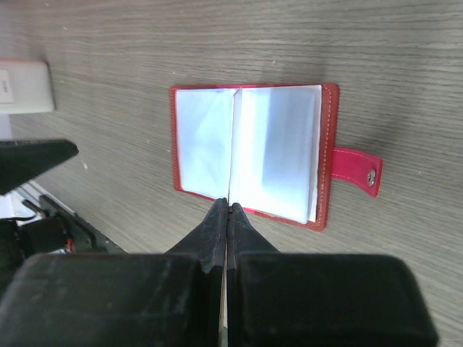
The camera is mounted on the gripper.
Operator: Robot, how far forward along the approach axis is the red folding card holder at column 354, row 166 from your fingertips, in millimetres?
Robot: Looks like 35 mm.
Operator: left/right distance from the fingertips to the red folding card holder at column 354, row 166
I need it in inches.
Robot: Best guess: 3.1 in to the right.
